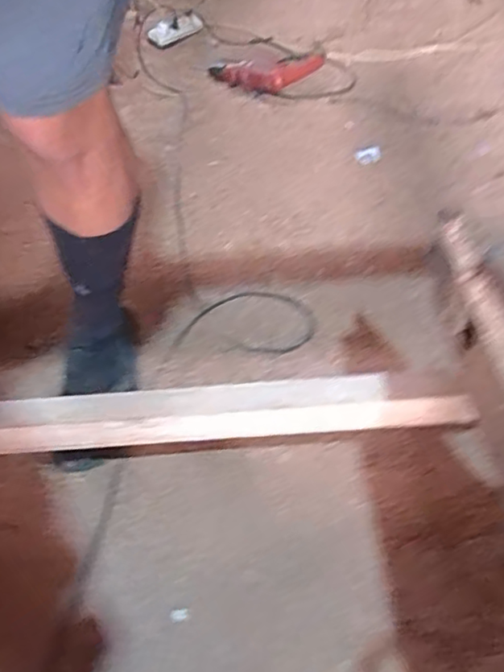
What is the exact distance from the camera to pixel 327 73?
153.0 cm

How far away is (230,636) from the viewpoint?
651mm

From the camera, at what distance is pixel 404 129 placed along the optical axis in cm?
138.6

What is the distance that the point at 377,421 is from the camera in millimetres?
711

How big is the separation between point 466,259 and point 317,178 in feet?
2.601

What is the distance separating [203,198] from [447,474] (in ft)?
2.411

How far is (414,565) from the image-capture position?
2.266ft

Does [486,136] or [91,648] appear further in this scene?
[486,136]

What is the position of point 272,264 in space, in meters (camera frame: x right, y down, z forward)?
(0.034, -0.129, 1.054)

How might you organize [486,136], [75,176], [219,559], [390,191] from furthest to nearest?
[486,136]
[390,191]
[219,559]
[75,176]

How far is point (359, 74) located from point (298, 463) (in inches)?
45.54

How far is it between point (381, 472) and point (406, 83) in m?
1.199

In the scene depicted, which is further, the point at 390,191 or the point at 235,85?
the point at 235,85

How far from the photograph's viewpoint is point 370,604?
0.656 metres

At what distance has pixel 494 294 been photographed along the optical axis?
19.34 inches

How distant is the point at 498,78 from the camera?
1.526m

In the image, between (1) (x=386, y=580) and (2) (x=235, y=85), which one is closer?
(1) (x=386, y=580)

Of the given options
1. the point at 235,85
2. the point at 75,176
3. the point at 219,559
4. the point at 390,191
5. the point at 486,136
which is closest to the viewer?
the point at 75,176

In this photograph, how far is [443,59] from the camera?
5.323 feet

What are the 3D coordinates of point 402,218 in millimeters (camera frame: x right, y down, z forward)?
(286, -227, 1147)

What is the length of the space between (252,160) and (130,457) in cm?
78.0

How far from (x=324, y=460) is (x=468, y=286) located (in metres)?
0.342

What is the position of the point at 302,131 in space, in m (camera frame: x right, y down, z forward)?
(0.117, -0.487, 1.388)
